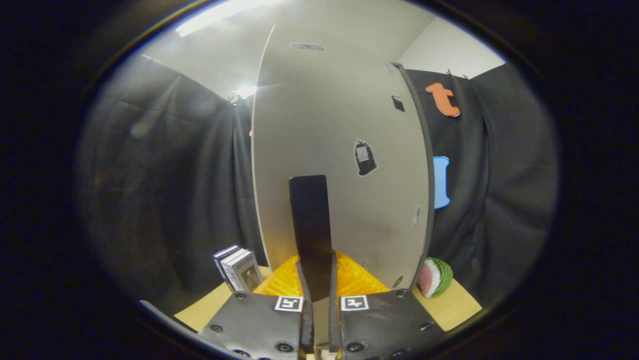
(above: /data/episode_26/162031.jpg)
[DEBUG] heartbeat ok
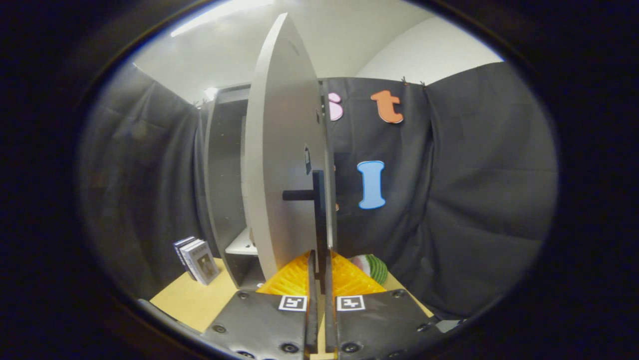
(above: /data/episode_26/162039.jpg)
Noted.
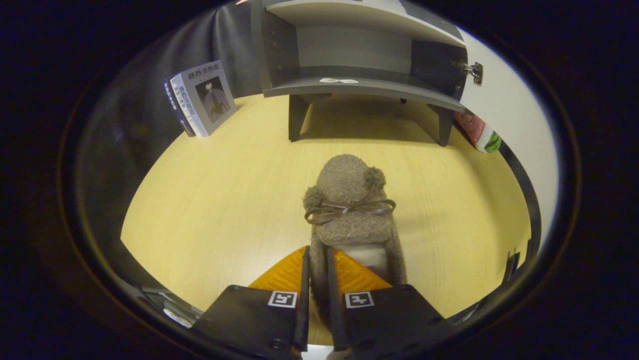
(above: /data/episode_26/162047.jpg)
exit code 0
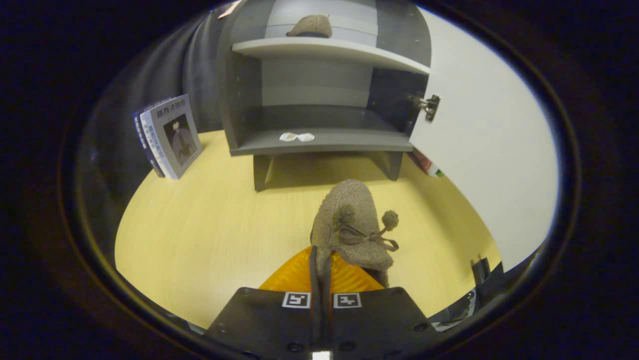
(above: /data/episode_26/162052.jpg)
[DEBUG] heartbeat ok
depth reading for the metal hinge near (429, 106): 0.219 m
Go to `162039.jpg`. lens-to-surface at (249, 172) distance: 0.101 m
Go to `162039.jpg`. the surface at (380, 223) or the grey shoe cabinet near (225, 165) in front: the grey shoe cabinet near (225, 165)
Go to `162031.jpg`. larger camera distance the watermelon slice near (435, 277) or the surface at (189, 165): the surface at (189, 165)
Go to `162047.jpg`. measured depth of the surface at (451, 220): 0.190 m
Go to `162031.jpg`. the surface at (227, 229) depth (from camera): 0.802 m
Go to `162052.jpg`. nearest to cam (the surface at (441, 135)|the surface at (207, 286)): the surface at (207, 286)
